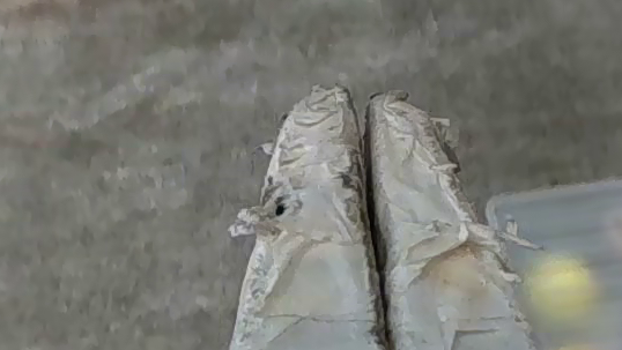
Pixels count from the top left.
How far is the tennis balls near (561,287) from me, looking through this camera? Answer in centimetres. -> 68 centimetres.
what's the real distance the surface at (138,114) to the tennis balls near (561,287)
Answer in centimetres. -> 51 centimetres.
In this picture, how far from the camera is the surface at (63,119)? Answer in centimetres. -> 90 centimetres.
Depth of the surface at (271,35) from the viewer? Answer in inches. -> 37 inches.
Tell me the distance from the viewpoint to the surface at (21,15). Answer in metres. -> 1.00 metres.
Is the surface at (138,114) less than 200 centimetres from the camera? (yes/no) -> Yes.
